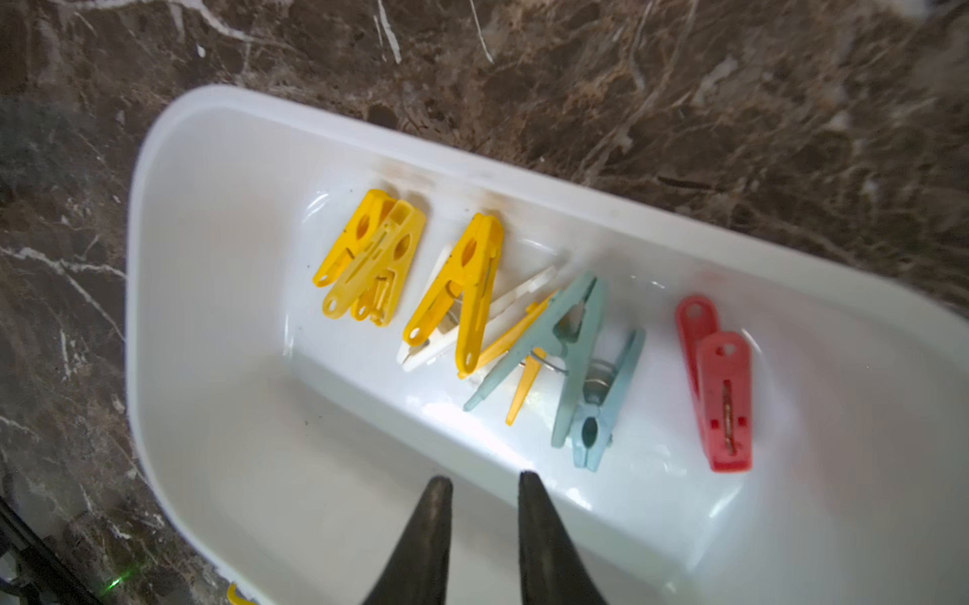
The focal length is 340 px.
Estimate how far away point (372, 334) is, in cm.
17.0
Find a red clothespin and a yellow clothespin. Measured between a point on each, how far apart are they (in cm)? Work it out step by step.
Red clothespin: pixel (714, 351), depth ≈ 9.7 cm
Yellow clothespin: pixel (378, 263), depth ≈ 14.0 cm
Gap across the image ≈ 11.3 cm
Depth gap = 14.0 - 9.7 = 4.3 cm
Distance = √(gap across the image² + depth gap²) = √(11.3² + 4.3²) = 12.1 cm
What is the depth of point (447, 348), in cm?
14.4
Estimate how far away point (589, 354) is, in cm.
11.4
